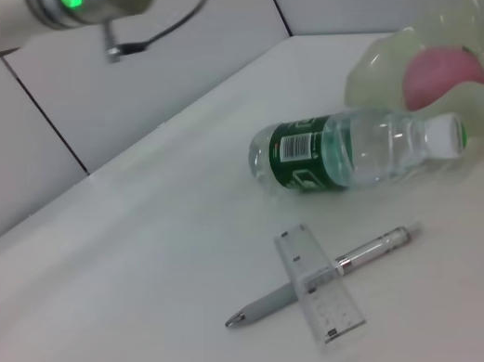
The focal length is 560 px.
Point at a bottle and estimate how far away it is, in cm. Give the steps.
Location: (360, 148)
Endpoints: (250, 165), (464, 132)
Size in pixels = √((464 − 250)² + (165 − 132)²) = 217 px
Real size ≈ 18.0 cm
Depth = focal length × real size / size in pixels = 560 × 18.0 / 217 = 46.5 cm
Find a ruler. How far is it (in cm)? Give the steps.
Location: (332, 313)
Endpoints: (297, 293), (338, 271)
Size in pixels = √((338 − 297)² + (293 − 271)²) = 47 px
Real size ≈ 3.1 cm
Depth = focal length × real size / size in pixels = 560 × 3.1 / 47 = 36.9 cm
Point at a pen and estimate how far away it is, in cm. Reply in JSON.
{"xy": [284, 296], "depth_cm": 38.6}
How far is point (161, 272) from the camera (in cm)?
50.8
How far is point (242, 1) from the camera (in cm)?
90.5
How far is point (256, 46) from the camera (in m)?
0.935
